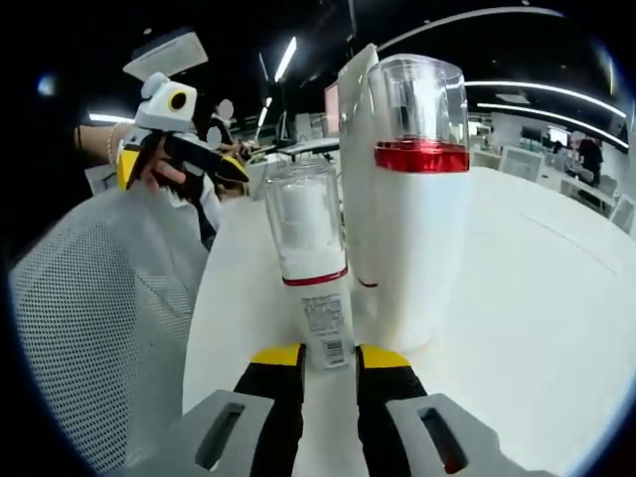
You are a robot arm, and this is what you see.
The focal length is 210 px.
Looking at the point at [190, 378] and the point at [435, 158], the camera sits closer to the point at [435, 158].
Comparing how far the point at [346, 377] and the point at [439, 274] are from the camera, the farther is the point at [346, 377].
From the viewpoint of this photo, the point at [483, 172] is seventy-one centimetres away.
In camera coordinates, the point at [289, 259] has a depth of eight centimetres.
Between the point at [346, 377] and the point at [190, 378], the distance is thirteen centimetres.
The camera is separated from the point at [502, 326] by twelve centimetres.
